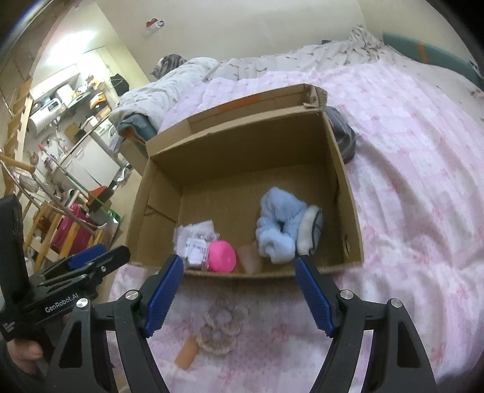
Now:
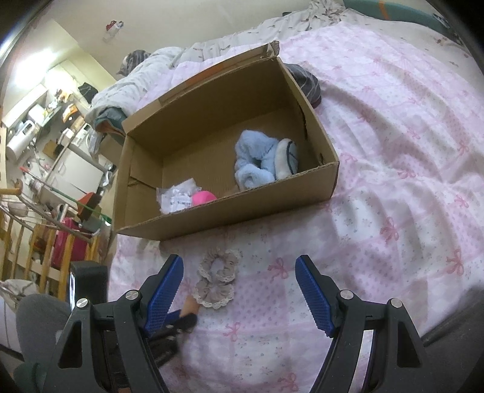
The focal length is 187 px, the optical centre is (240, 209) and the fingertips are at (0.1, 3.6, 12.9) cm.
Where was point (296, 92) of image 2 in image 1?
[336, 158]
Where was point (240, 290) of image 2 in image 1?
[241, 342]
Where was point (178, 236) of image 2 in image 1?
[188, 276]
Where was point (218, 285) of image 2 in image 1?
[221, 334]
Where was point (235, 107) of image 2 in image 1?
[267, 154]
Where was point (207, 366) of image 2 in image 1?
out of view
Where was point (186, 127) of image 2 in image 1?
[213, 163]
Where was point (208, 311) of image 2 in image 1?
[206, 353]
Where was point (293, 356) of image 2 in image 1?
out of view
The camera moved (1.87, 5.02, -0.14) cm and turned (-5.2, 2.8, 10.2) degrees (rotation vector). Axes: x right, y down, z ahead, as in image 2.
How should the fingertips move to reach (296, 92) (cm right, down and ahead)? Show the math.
Match in image 1: (336, 158)
Lens distortion: too large to triangulate
Estimated depth ≈ 17.0 cm
Right of the camera ≈ 6.2 cm
Down from the camera ≈ -13.0 cm
From the fingertips = (right, down, depth) - fingertips = (6.2, -13.0, 17.0) - (0.1, 3.6, 12.9) = (6.1, -16.6, 4.1) cm
Between the fingers? no
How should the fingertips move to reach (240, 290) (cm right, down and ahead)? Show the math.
Match in image 1: (241, 342)
Lens distortion: too large to triangulate
Estimated depth ≈ 19.9 cm
Right of the camera ≈ 0.0 cm
Down from the camera ≈ 9.3 cm
From the fingertips = (right, down, depth) - fingertips = (0.0, 9.3, 19.9) - (0.1, 3.6, 12.9) = (-0.1, 5.7, 7.0) cm
Between the fingers? no
